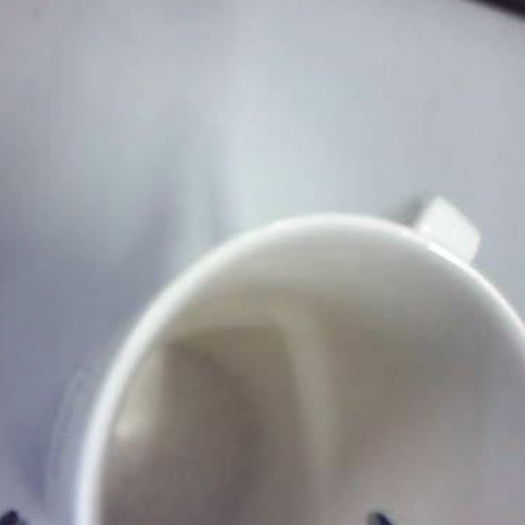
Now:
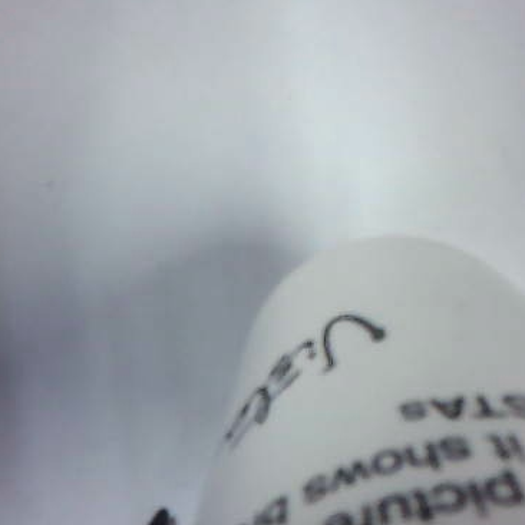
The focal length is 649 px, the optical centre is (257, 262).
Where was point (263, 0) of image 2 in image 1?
[214, 111]
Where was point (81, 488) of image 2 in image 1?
out of view
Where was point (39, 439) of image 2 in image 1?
out of view
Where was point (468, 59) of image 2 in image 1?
[378, 211]
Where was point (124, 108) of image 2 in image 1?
[60, 169]
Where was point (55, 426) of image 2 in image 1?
out of view
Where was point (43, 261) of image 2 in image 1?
out of view
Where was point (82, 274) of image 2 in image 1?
out of view
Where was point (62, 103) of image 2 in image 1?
out of view
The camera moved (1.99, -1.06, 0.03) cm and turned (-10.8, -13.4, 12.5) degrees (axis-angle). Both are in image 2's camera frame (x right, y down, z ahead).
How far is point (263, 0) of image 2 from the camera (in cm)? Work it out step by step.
In image 1: (214, 111)
Lens distortion: small
Corrected for the turn = (214, 111) rotated by (10.8, 13.4, -12.5) degrees = (320, -29)
Parallax in x = 320 - 263 = 57 px
Pixels from centre = 320 - 257 = 63 px
Depth = (focal length * move right - pixels from centre * move ahead) / parallax = (649 * 1.99 - 63 * 0.03) / 57 = (1291.51 - 1.89) / 57 = 1289.62 / 57 = 22.6 cm
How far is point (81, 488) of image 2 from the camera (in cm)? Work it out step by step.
In image 1: out of view, so can't triangulate
Depth ≈ 20.3 cm
